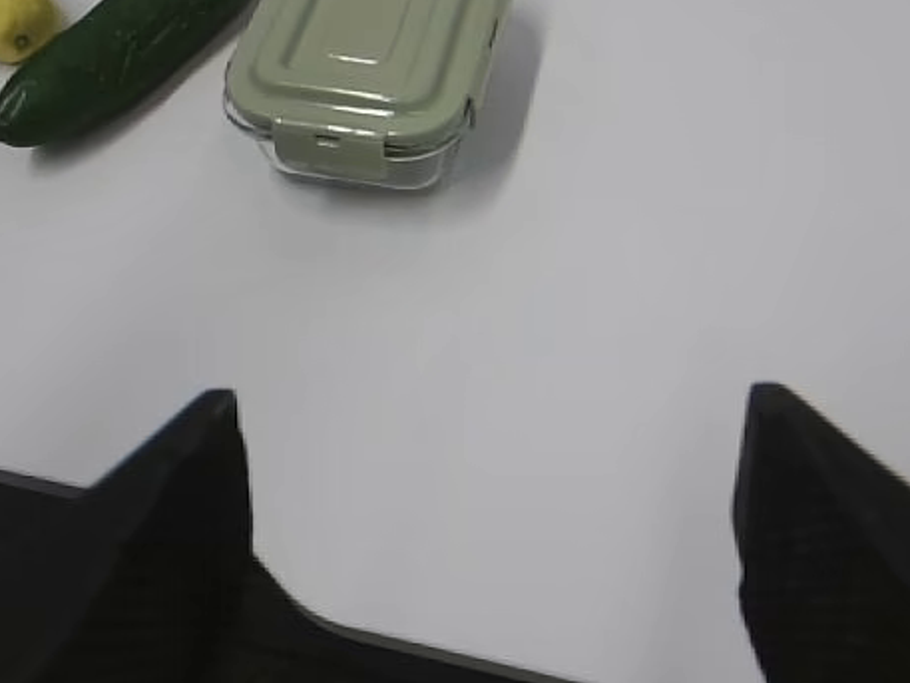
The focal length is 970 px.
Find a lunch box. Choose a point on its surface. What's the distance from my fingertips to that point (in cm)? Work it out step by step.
Where the fingertips would meet: pixel (487, 453), depth ≈ 12.1 cm
Lunch box: pixel (361, 64), depth ≈ 40.0 cm
Ahead = object depth - fingertip depth = 40.0 - 12.1 = 27.9 cm
Right of the fingertips ≈ -5.4 cm
Down from the fingertips ≈ -10.1 cm
Straight-line distance = sqrt(ahead^2 + right^2 + down^2) = sqrt(27.9^2 + (-5.4)^2 + (-10.1)^2) = 30.2 cm
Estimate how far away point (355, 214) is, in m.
0.43
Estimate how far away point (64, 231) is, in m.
0.42
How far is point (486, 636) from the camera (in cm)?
32.5
